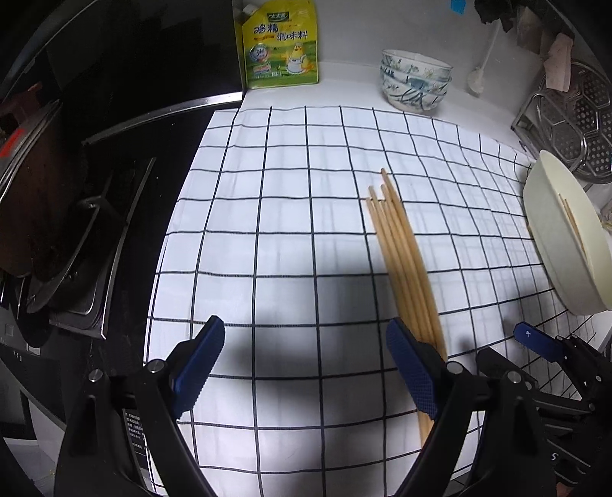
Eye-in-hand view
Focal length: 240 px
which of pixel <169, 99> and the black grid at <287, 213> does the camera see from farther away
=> pixel <169, 99>
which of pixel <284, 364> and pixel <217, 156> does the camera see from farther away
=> pixel <217, 156>
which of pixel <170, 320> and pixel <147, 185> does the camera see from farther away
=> pixel <147, 185>
